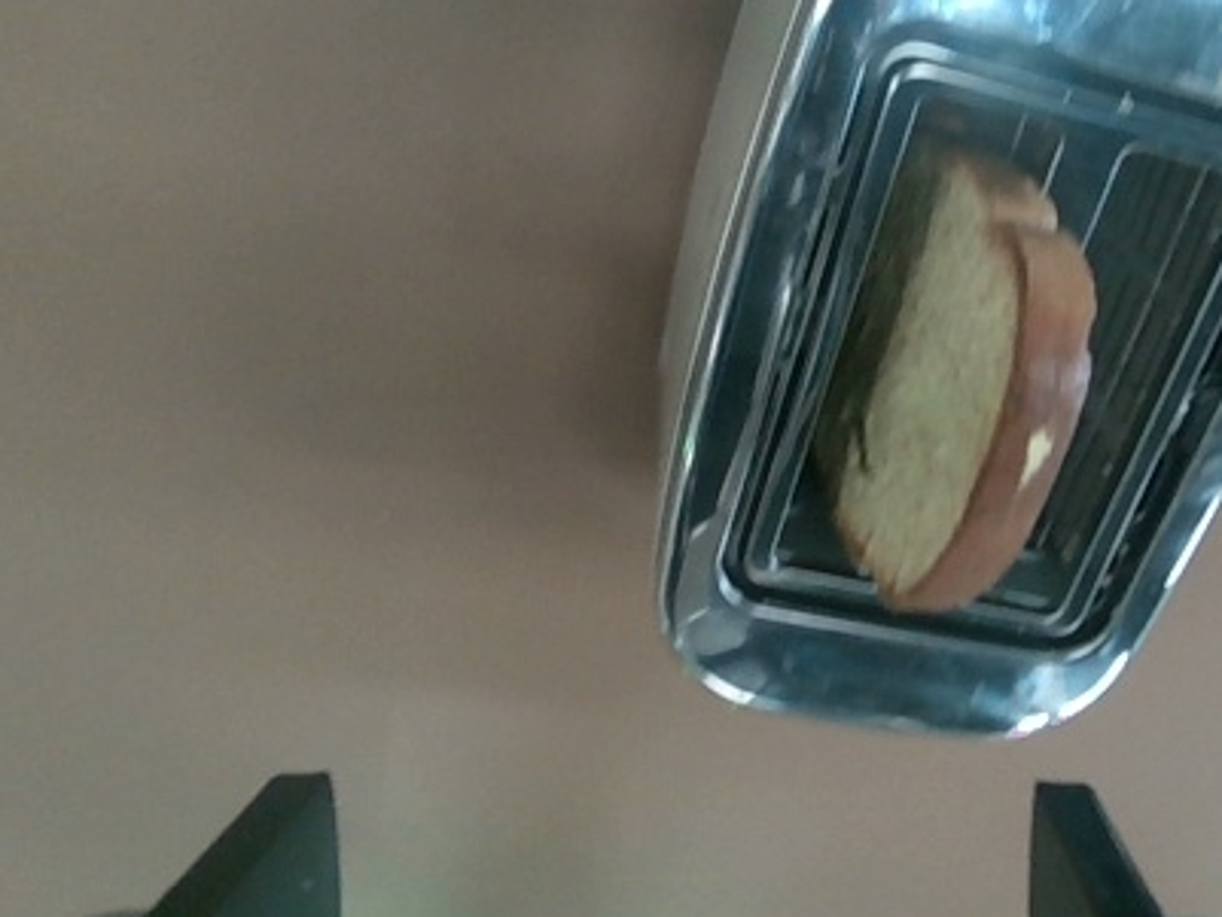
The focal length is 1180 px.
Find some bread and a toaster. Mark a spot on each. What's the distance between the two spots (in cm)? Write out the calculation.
Bread: pixel (955, 397), depth ≈ 27.1 cm
Toaster: pixel (1138, 31), depth ≈ 27.0 cm
Offset across the image ≈ 9.4 cm
Depth offset = 27.1 − 27.0 = 0.1 cm
Straight-line distance = √(offset across the image² + depth offset²) = √(9.4² + 0.1²) = 9.4 cm
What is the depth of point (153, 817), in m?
0.599
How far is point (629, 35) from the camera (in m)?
0.440
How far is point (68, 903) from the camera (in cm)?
62.3
